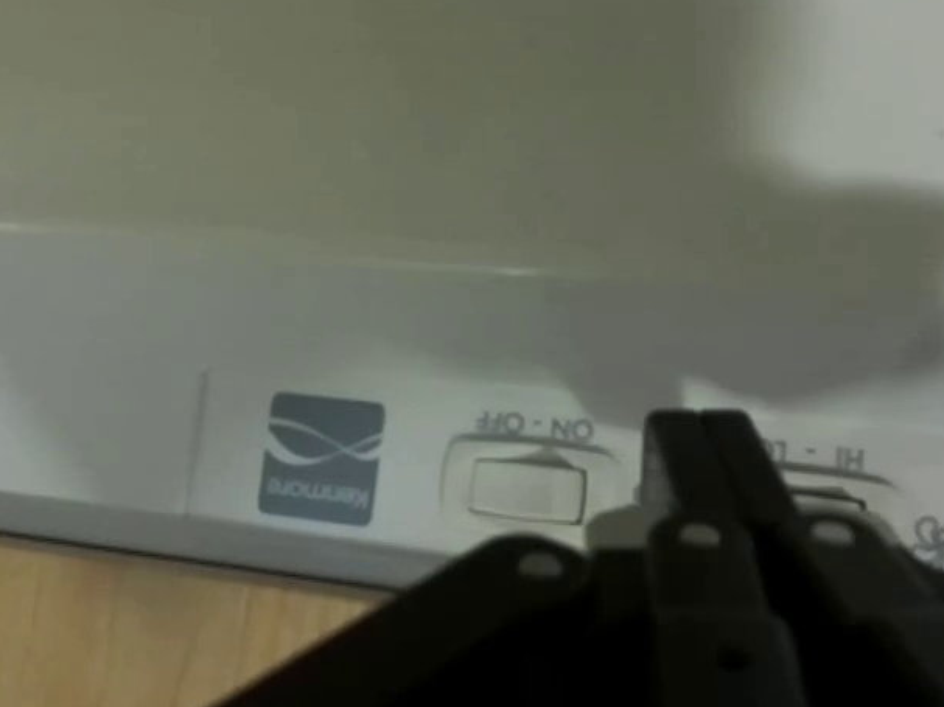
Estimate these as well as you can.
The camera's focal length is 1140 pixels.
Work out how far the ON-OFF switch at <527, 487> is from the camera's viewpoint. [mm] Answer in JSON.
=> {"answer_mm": 200}
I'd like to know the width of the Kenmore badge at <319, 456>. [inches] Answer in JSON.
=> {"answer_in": 0.9}
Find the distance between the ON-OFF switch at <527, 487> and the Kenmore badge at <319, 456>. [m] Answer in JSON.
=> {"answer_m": 0.040}
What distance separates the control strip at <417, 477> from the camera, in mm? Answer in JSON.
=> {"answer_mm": 206}
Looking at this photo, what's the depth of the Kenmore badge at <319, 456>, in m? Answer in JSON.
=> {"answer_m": 0.211}
